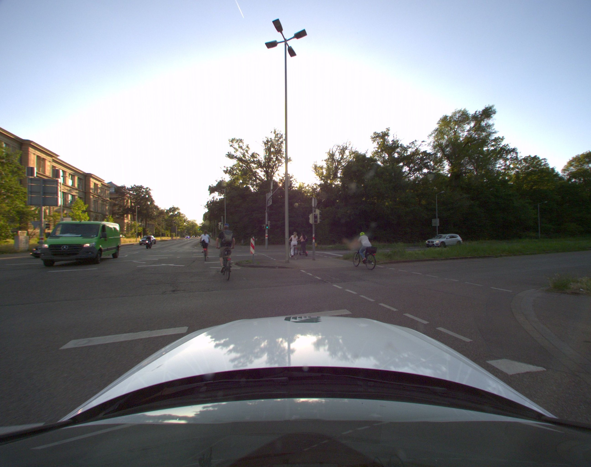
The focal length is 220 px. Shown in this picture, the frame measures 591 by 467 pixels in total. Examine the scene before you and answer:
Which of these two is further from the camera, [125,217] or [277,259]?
[125,217]

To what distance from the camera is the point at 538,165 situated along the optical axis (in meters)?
50.9

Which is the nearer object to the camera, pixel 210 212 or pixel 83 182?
pixel 210 212

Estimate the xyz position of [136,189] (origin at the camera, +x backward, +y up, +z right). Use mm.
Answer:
(-74169, 14072, -54753)

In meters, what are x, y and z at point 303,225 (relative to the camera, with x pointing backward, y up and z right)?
(-31.67, 0.95, 0.52)

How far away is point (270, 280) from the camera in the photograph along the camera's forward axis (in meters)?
7.49

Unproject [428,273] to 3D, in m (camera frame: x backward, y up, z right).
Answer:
(-8.78, -1.61, 5.12)

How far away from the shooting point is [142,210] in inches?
2868

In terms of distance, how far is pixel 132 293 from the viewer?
19.3 ft

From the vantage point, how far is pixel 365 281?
719 cm

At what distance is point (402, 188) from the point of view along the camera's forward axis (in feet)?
106

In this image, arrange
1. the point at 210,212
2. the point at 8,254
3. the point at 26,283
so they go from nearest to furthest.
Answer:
the point at 26,283 < the point at 8,254 < the point at 210,212

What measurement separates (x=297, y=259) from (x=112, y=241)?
38.8 ft

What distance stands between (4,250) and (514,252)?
42.9 meters

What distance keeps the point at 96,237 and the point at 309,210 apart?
25.9 meters

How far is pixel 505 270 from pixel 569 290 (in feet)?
13.0

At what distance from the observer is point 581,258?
13.8 meters

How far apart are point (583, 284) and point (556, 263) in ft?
29.0

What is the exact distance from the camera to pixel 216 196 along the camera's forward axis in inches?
1675

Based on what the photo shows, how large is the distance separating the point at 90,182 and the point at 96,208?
679 centimetres

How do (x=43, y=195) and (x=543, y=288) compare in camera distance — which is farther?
(x=43, y=195)

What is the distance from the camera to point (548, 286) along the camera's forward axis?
625 centimetres

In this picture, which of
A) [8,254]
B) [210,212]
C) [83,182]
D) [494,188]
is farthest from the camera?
[83,182]
